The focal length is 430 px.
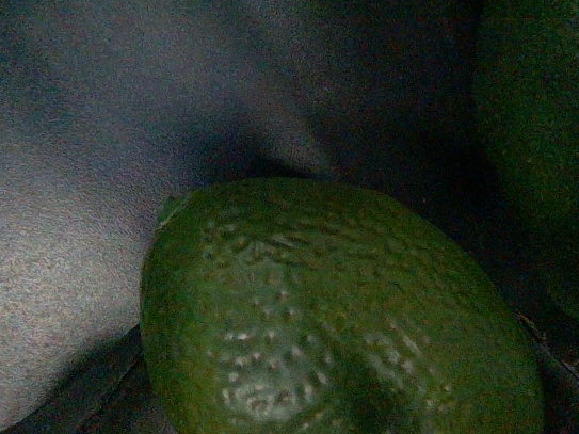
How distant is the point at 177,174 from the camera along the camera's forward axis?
0.105 meters

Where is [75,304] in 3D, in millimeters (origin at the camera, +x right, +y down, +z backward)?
(-55, 22, -110)

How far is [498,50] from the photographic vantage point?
0.270 feet

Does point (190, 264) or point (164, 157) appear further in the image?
point (164, 157)

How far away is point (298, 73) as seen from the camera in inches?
4.04

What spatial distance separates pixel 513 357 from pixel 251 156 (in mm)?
71

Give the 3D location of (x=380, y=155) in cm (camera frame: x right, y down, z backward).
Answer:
(2.4, -1.6, -10.9)

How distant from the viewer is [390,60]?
0.105 meters

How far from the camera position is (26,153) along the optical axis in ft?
0.327

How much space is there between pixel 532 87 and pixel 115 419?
92mm

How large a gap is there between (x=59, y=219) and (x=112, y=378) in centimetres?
4.9

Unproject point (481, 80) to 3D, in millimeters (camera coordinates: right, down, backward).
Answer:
(41, -29, -90)

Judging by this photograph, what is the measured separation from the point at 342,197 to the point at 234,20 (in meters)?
0.055

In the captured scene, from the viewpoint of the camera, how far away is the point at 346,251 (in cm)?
6.3

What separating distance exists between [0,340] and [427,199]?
4.59 inches

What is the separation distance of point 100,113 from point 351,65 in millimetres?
60

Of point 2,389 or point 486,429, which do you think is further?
point 2,389

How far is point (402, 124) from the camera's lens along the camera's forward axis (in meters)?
0.108

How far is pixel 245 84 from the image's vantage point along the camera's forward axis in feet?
0.334

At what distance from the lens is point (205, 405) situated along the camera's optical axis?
62mm

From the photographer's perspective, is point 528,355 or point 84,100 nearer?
point 528,355
